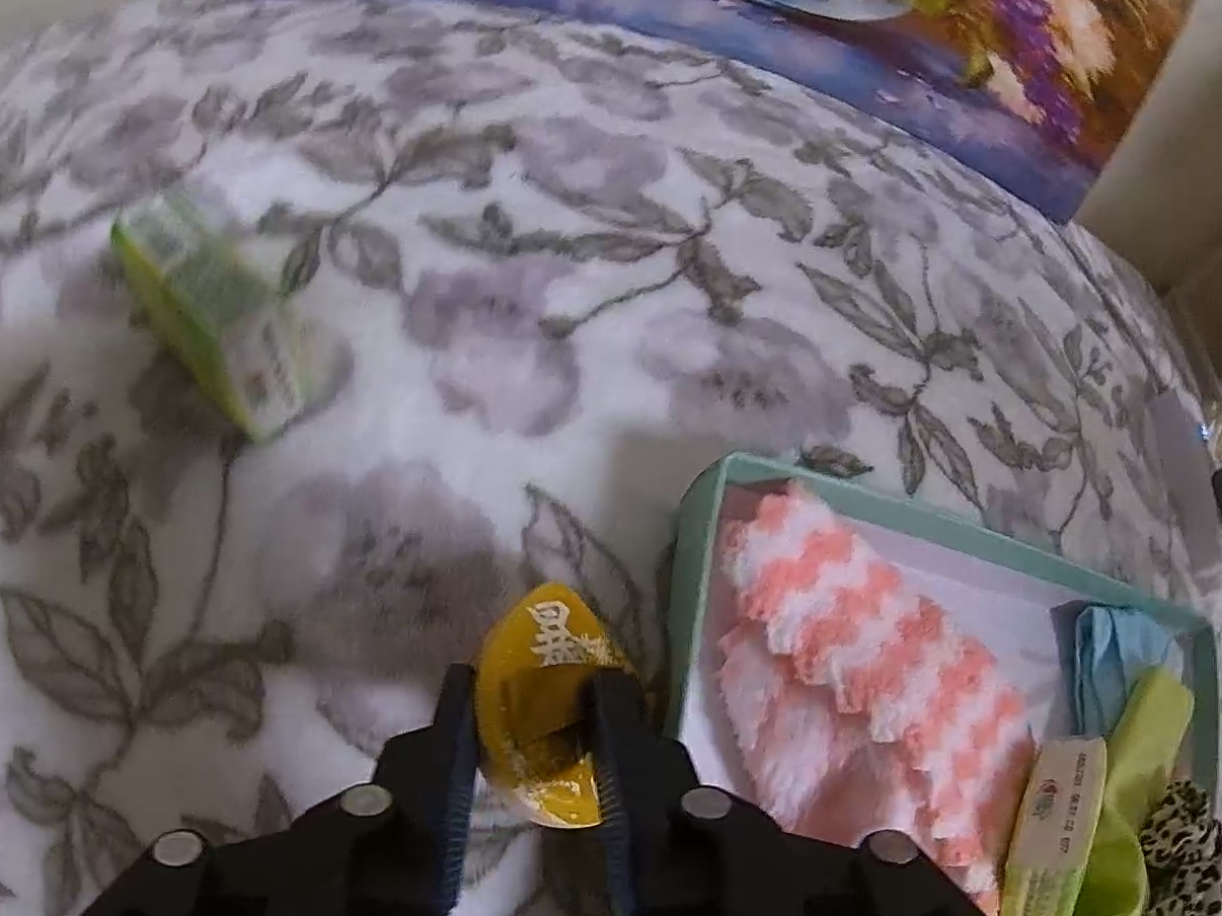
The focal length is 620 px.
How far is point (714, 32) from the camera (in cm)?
27.2
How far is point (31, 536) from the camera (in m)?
0.141
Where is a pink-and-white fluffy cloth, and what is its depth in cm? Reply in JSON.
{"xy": [851, 668], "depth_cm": 12.5}
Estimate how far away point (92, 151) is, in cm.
20.1
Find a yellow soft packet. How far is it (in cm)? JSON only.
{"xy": [547, 708], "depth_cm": 11.0}
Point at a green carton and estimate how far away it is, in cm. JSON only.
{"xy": [213, 313], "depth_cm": 12.0}
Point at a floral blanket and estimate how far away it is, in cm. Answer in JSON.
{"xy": [213, 668], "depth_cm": 13.8}
